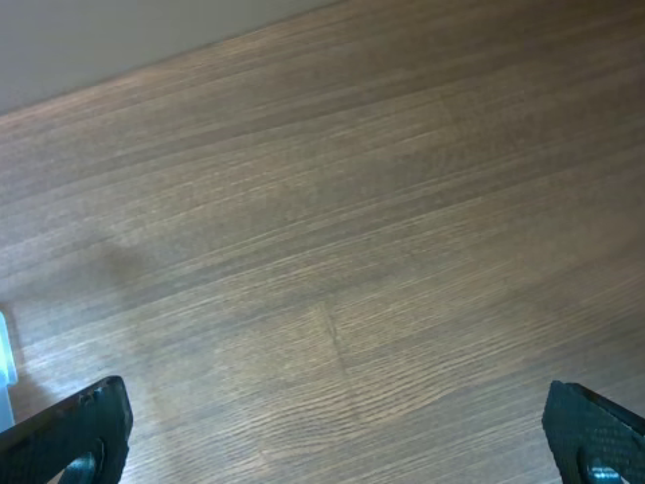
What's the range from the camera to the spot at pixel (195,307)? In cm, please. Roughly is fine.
36 cm
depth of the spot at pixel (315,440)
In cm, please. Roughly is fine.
32 cm
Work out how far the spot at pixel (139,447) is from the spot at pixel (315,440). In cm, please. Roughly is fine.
13 cm
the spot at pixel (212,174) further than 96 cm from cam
no
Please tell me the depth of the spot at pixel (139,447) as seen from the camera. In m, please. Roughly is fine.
0.32 m
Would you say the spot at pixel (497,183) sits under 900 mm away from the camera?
yes
